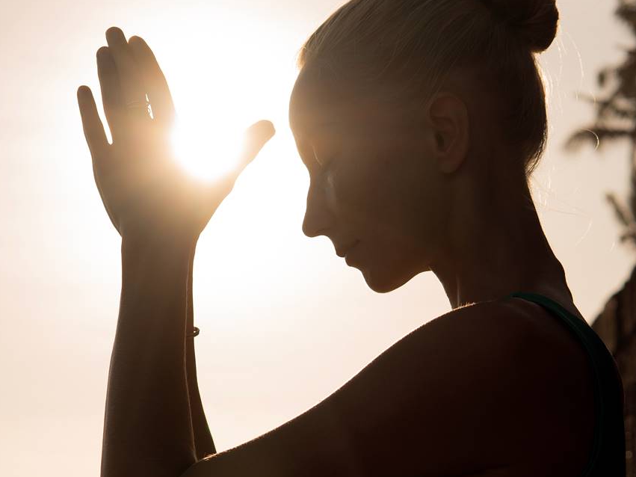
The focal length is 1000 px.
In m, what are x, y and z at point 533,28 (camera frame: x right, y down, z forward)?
(0.43, -0.42, 2.02)

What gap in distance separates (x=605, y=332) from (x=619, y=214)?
3297cm

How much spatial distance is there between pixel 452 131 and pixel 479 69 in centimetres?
14

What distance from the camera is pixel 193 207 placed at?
1664 millimetres

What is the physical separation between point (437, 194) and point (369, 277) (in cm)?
21

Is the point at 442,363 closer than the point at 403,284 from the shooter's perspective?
Yes

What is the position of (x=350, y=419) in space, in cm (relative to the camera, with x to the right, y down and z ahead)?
(5, 25, 140)

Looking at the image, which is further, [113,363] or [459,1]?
[459,1]

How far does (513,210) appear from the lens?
186 centimetres

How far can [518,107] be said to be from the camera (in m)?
1.89

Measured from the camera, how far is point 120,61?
1.77 m

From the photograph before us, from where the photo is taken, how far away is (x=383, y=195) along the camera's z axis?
5.86ft

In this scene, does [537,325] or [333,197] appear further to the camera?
[333,197]

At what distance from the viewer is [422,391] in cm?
140

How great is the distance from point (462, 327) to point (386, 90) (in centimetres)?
52

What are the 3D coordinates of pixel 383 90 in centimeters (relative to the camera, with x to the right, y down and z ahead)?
(12, -26, 178)

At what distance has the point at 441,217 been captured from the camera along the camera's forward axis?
181 cm

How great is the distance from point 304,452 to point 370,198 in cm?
56

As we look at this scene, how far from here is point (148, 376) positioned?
4.95 ft

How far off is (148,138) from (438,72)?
524 millimetres

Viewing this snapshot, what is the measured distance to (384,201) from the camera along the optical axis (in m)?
1.79
